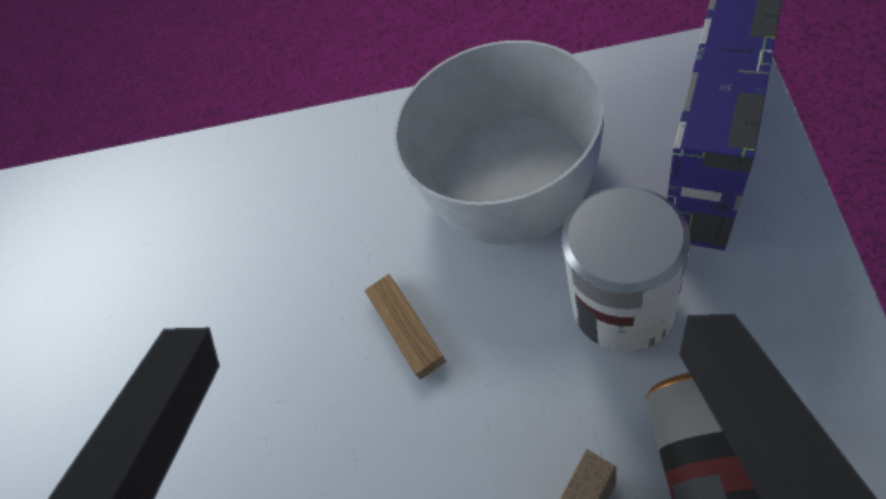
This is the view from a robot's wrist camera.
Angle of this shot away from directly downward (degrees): 33
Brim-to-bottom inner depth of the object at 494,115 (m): 0.078
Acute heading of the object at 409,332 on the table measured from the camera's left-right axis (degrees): 58
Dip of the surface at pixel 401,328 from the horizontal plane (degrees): 0
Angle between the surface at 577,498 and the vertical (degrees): 90
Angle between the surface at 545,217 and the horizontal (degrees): 80
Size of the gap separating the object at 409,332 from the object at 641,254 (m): 0.104
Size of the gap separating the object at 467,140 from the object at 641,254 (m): 0.035
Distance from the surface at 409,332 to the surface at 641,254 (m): 0.197
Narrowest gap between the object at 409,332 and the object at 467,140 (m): 0.065
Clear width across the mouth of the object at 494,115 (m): 0.161
